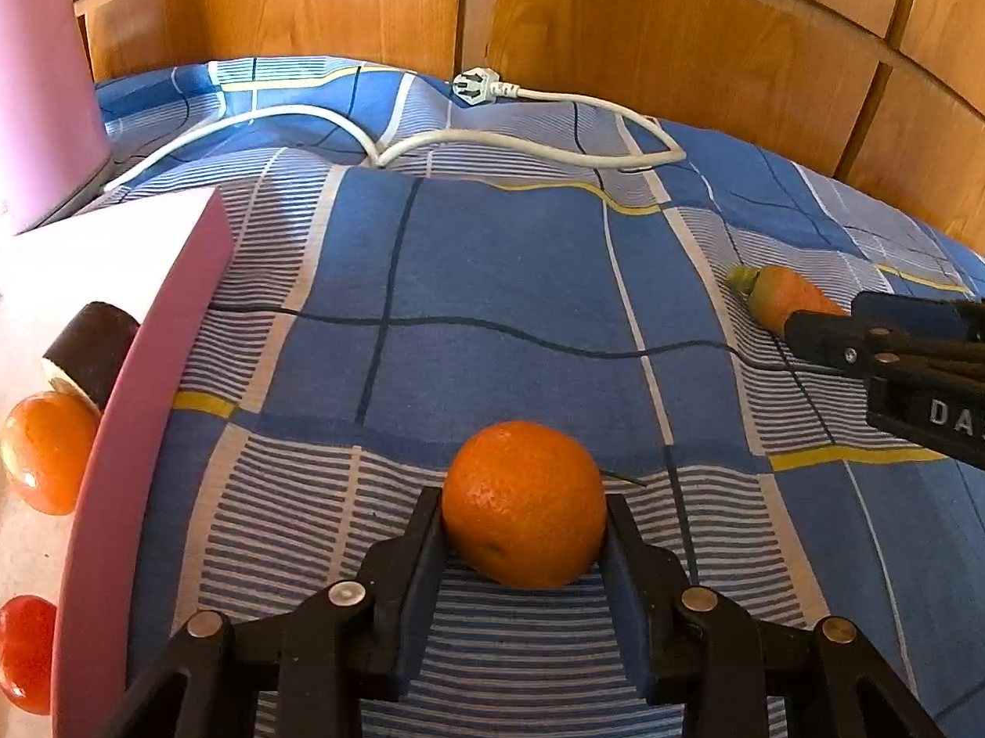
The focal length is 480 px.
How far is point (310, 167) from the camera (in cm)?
19.2
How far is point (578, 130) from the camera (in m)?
0.284
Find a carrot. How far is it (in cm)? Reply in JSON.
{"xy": [786, 296], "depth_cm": 17.8}
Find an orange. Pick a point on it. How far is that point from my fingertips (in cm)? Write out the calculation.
Where the fingertips would meet: at (517, 502), depth ≈ 13.1 cm
Orange: at (524, 504), depth ≈ 9.5 cm
Ahead = object depth − fingertip depth = 9.5 − 13.1 = -3.6 cm
Right of the fingertips ≈ 0.1 cm
Down from the fingertips ≈ -0.9 cm
Straight-line distance = √(ahead² + right² + down²) = √((-3.6)² + 0.1² + (-0.9)²) = 3.7 cm
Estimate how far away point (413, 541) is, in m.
0.093
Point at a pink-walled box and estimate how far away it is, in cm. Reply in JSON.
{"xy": [131, 412], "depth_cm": 9.5}
